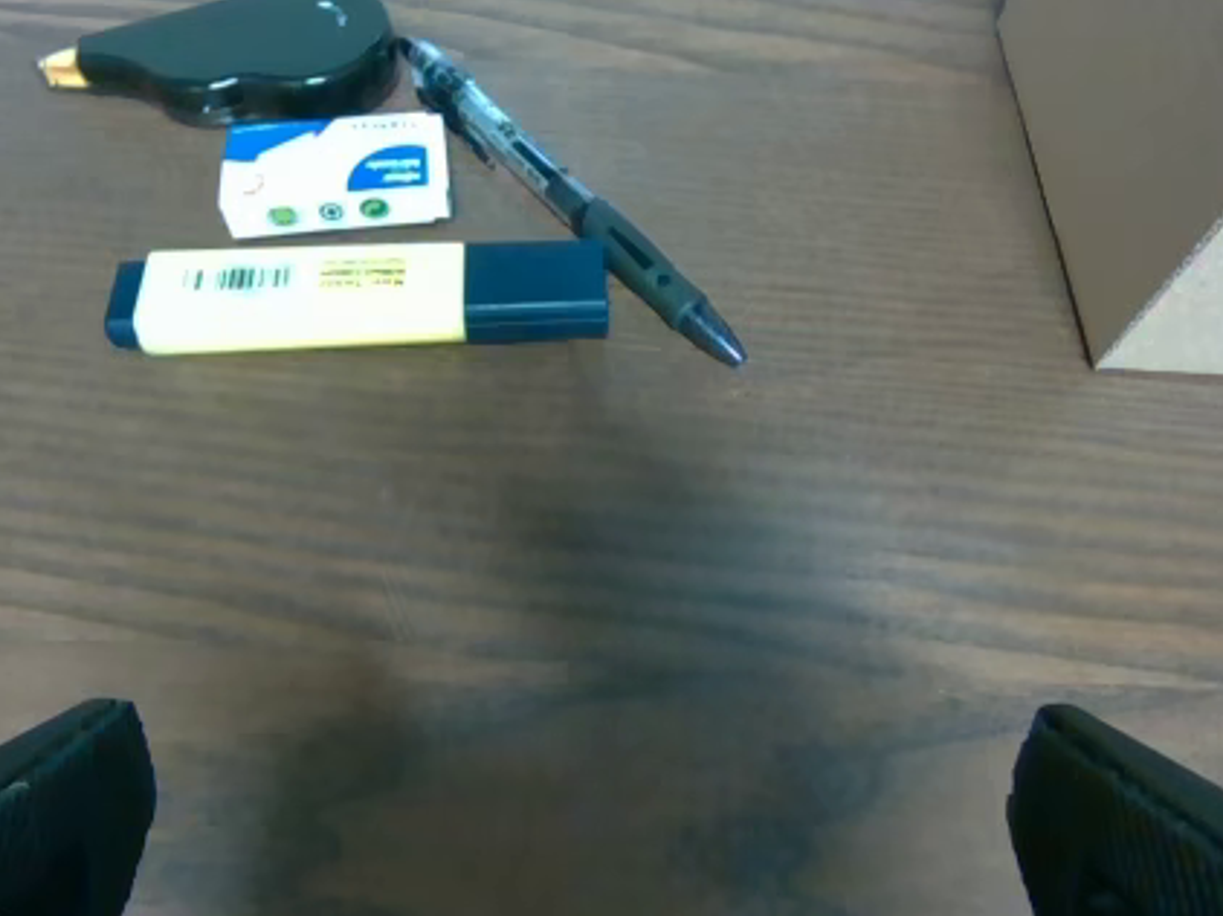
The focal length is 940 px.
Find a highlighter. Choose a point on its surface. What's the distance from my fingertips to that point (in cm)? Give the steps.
Where the fingertips would meet: at (566, 755), depth ≈ 9.5 cm
Highlighter: at (273, 300), depth ≈ 21.5 cm
Ahead = object depth − fingertip depth = 21.5 − 9.5 = 12.0 cm
Right of the fingertips ≈ -6.8 cm
Down from the fingertips ≈ -6.2 cm
Straight-line distance = √(ahead² + right² + down²) = √(12.0² + (-6.8)² + (-6.2)²) = 15.1 cm
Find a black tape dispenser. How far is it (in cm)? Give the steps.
Position in the image: (273, 53)
Edges: (41, 68), (391, 42)
Apparent size = √((391 − 41)² + (68 − 42)²) = 351 px
Real size ≈ 10.0 cm
Distance = focal length × real size ÷ apparent size = 940 × 10.0 ÷ 351 = 26.8 cm
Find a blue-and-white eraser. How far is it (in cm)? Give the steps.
Position in the image: (320, 175)
Edges: (222, 182), (448, 167)
Apparent size = √((448 − 222)² + (182 − 167)²) = 226 px
Real size ≈ 5.6 cm
Distance = focal length × real size ÷ apparent size = 940 × 5.6 ÷ 226 = 23.3 cm
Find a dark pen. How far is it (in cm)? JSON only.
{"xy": [456, 97], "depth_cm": 25.9}
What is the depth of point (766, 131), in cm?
26.8
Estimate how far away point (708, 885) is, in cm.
16.9
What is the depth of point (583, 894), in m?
0.168
